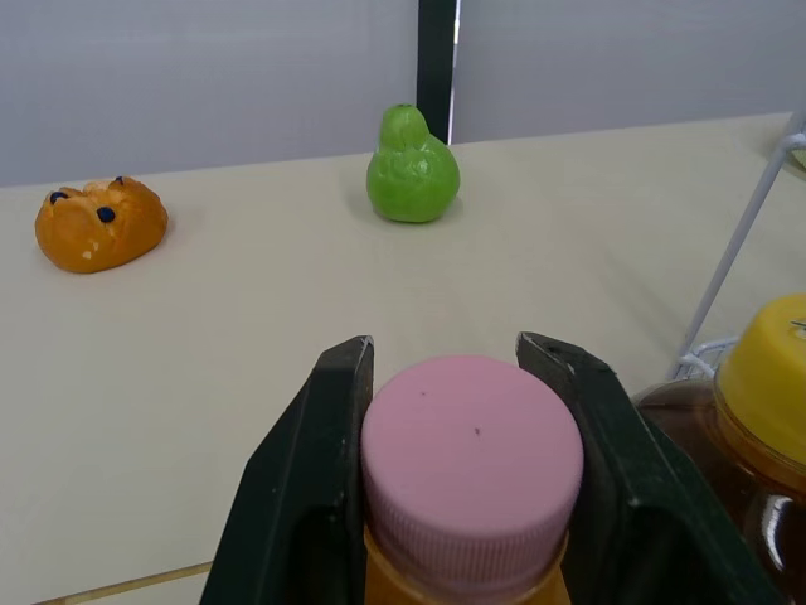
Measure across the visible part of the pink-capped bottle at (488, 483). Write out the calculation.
Real size ≈ 2.8 cm
Edge pixels: (361, 446), (573, 508)
Size in pixels = √((573 − 361)² + (508 − 446)²) = 221 px
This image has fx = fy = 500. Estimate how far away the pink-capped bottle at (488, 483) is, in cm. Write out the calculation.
Distance = focal length × real size ÷ size in pixels = 500 × 2.8 ÷ 221 = 6.3 cm
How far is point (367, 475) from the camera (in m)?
0.065
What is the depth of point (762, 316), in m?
0.085
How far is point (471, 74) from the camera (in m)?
0.652
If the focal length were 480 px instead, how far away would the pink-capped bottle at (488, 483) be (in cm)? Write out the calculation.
Distance = focal length × real size ÷ size in pixels = 480 × 2.8 ÷ 221 = 6.1 cm
